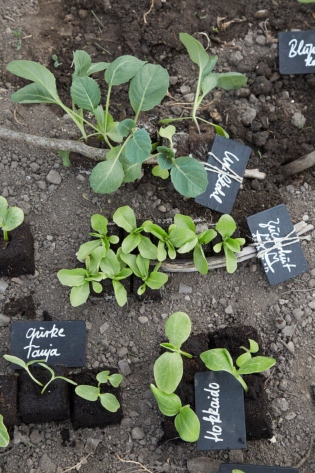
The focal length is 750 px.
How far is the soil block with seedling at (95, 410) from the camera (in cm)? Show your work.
Edge pixels: (100, 367), (100, 427)
Real span ≈ 6.2 cm
Span in the image = 427 − 367 = 60 px
Depth = focal length × real span / span in the image = 750 × 6.2 / 60 = 77.5 cm
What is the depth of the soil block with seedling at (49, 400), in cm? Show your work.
Edge pixels: (41, 366), (41, 422)
Real span ≈ 5.8 cm
Span in the image = 422 − 366 = 56 px
Depth = focal length × real span / span in the image = 750 × 5.8 / 56 = 77.7 cm
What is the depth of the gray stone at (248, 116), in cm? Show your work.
Edge pixels: (255, 109), (243, 124)
Real span ≈ 2.2 cm
Span in the image = √((255 − 243)² + (124 − 109)²) = 19 px
Depth = focal length × real span / span in the image = 750 × 2.2 / 19 = 86.8 cm
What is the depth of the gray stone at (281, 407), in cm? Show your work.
Edge pixels: (279, 397), (279, 416)
Real span ≈ 2.0 cm
Span in the image = 416 − 397 = 19 px
Depth = focal length × real span / span in the image = 750 × 2.0 / 19 = 78.9 cm
